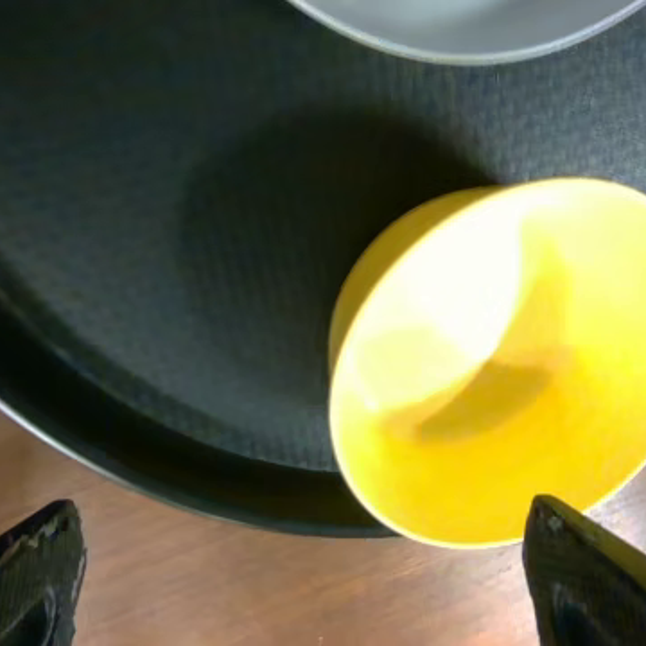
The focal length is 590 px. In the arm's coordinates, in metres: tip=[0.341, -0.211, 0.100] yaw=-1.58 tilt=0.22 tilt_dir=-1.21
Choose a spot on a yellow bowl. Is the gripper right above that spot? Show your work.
Yellow bowl: pixel (519, 323)
Where the gripper would land: (239, 308)
Offset right in the picture ≈ 0.101 m
Offset up in the picture ≈ -0.011 m
Picture right, in the arm's axes = (cos(yaw), sin(yaw)) = (cos(-1.58), sin(-1.58)) = (-0.009, -1.000)
Picture up, in the arm's axes = (-sin(yaw), cos(yaw)) = (1.000, -0.009)
Move = offset right × picture right + offset up × picture up = 0.101 × (-0.009, -1.000) + (-0.011) × (1.000, -0.009) = (-0.012, -0.101) m
Goal = tip + move = (0.341, -0.211) + (-0.012, -0.101) = (0.329, -0.312) m
Distance to move = √((-0.012)² + (-0.101)²) = 0.102 m
Lined up (within 0.02 m)? 0.102 ≥ 0.02, so no
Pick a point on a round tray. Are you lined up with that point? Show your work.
Round tray: pixel (110, 176)
Where the gripper would land: (239, 308)
Offset right in the picture ≈ -0.036 m
Offset up in the picture ≈ 0.044 m
Picture right, in the arm's axes = (cos(yaw), sin(yaw)) = (cos(-1.58), sin(-1.58)) = (-0.009, -1.000)
Picture up, in the arm's axes = (-sin(yaw), cos(yaw)) = (1.000, -0.009)
Move = offset right × picture right + offset up × picture up = -0.036 × (-0.009, -1.000) + 0.044 × (1.000, -0.009) = (0.044, 0.036) m
Goal = tip + move = (0.341, -0.211) + (0.044, 0.036) = (0.385, -0.175) m
Distance to move = √(0.044² + 0.036²) = 0.057 m
Lined up (within 0.02 m)? 0.057 ≥ 0.02, so no
